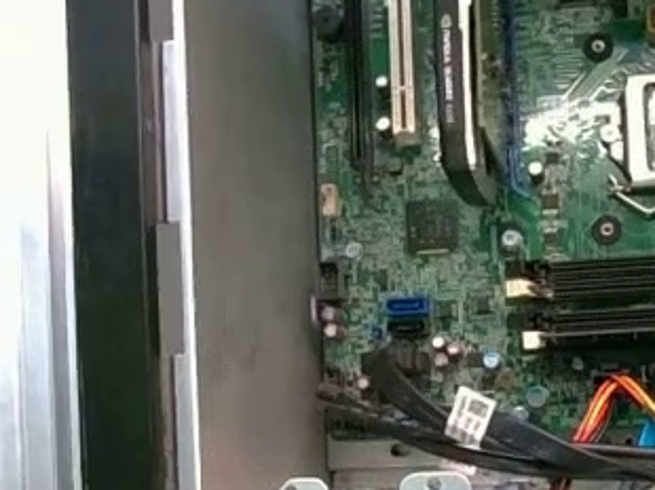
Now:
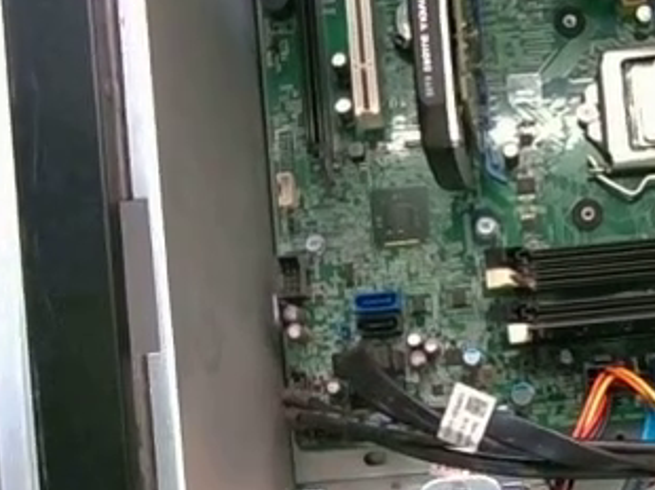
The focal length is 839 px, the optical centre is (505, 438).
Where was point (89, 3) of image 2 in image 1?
[137, 54]
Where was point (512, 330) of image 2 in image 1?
[526, 337]
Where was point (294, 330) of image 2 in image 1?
[331, 329]
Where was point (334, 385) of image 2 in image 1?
[364, 381]
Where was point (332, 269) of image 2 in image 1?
[369, 274]
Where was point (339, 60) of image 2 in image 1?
[381, 81]
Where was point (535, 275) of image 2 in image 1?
[553, 286]
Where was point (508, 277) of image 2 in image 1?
[525, 288]
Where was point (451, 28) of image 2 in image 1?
[471, 60]
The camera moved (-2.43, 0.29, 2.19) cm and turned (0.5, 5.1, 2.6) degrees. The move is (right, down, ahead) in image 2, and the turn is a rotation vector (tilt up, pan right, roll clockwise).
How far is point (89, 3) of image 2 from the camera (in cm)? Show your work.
Match in image 1: (137, 54)
Lens distortion: too large to triangulate
Estimated depth ≈ 16.5 cm
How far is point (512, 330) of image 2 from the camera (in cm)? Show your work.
Match in image 1: (526, 337)
Lens distortion: small
Corrected for the turn = (526, 337) rotated by (-0.5, -5.1, -2.6) degrees = (447, 345)
Shift in x = 447 - 512 = -65 px
Pixels from centre = 447 - 505 = -58 px
Depth = (focal length * move right - pixels from centre * move ahead) / shift = (839 * (-2.43) - (-58) * 2.19) / (-65) = (-2038.77 - (-127.02)) / (-65) = -1911.75 / (-65) = 29.4 cm
